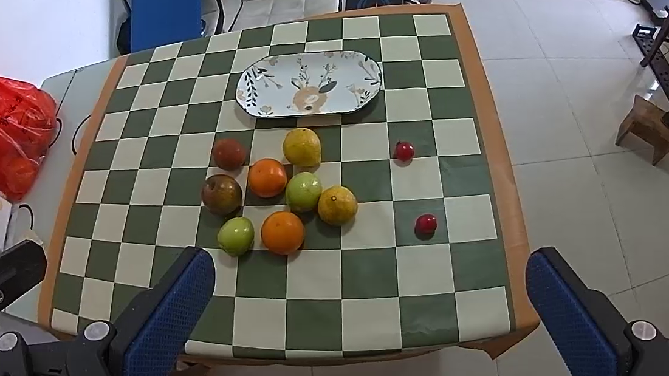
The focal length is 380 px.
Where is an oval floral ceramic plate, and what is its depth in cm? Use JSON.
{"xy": [330, 82], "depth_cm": 70.0}
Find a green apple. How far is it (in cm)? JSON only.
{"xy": [236, 235], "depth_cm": 50.7}
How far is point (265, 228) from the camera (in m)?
0.52
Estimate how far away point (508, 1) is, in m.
2.00
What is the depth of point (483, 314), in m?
0.47
